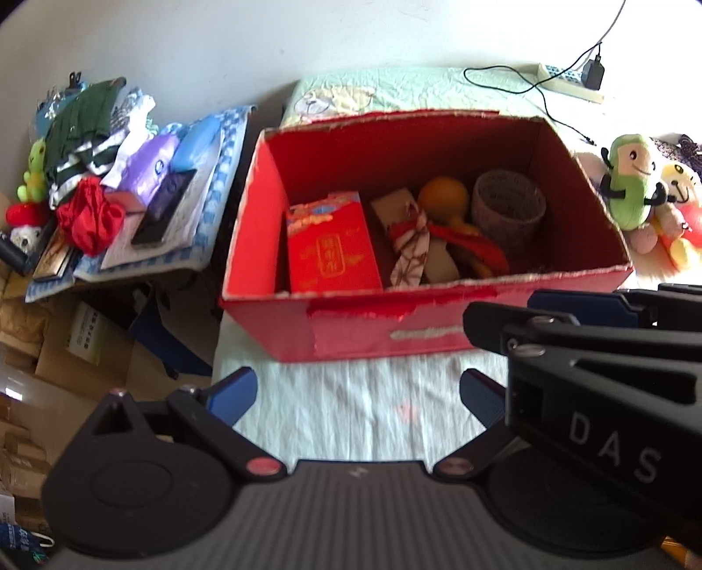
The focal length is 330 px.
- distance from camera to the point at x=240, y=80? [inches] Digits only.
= 21.3
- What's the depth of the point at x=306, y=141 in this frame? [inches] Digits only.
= 10.7
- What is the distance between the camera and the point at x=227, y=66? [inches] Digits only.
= 20.0
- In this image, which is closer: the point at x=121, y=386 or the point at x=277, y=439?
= point at x=277, y=439
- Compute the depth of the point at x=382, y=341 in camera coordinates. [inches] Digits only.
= 9.5
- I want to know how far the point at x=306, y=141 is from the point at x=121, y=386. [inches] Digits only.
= 48.0
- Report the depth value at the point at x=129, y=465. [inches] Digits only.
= 1.9
